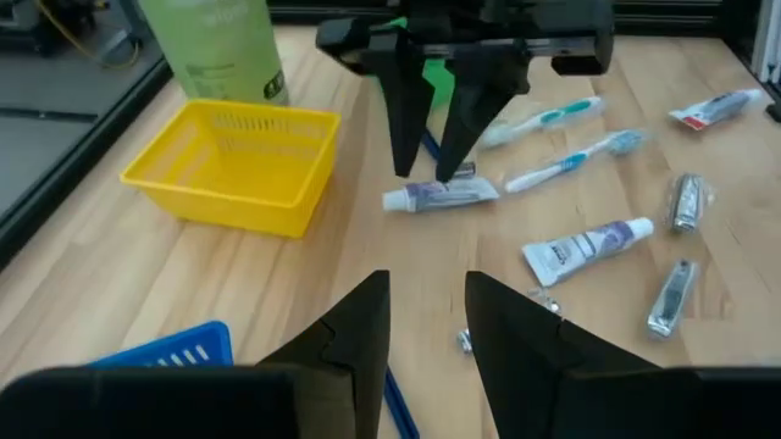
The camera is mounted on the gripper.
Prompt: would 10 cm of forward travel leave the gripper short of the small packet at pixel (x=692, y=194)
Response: Yes.

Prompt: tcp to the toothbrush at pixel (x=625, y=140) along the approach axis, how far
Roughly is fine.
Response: Approx. 31 cm.

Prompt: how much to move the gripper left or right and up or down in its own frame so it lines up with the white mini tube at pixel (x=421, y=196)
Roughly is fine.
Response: The gripper should go 1 cm to the right and 4 cm down.

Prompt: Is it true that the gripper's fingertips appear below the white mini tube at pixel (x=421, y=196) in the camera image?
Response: Yes.

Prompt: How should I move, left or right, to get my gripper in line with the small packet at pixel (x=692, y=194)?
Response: right

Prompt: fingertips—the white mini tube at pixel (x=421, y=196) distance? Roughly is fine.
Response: 23 cm from the fingertips.

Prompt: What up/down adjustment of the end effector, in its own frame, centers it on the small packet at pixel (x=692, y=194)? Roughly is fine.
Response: The TCP, moving up or down in the tool frame to center on the small packet at pixel (x=692, y=194), needs to go 4 cm down.

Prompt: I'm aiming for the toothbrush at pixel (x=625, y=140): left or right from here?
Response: Right, as far as I can tell.

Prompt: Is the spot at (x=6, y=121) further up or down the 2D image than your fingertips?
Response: The spot at (x=6, y=121) is further up in the 2D image.

